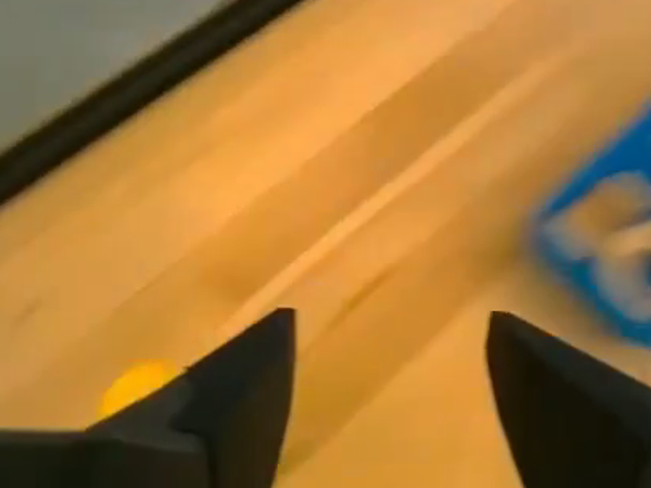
(1) Depth of the spot at pixel column 645, row 128 from the viewer? A rough figure will do.
Solution: Estimated at 14 in.
(2) Find the difference in distance from the camera, the spot at pixel column 117, row 50 versus the spot at pixel column 647, row 294. A rough figure will do.
Solution: That's about 4 in.
(3) Estimate depth: the spot at pixel column 141, row 305. A rough figure will do.
Solution: Approximately 13 in.
(4) What distance separates the spot at pixel column 458, row 244 from the camera? A rough figure will do.
Solution: I'd estimate 14 in.
(5) Give me the direct distance from the spot at pixel column 15, row 337 to the spot at pixel column 211, row 115. A rough figure will do.
Solution: It comes to 7 in.
(6) How far is the spot at pixel column 141, row 305 away from the spot at pixel column 458, row 244? A rough figure will do.
Solution: ~8 in
(7) How much distance separates the camera from the spot at pixel column 211, row 115? A rough figure will do.
Solution: 14 in from the camera.
